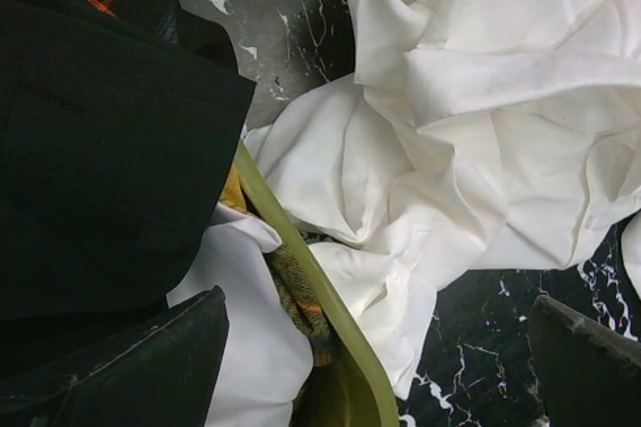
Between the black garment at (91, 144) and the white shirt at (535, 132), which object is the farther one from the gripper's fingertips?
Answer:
the white shirt
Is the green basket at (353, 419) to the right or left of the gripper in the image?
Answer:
left
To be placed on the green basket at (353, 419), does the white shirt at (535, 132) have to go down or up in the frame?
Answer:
down
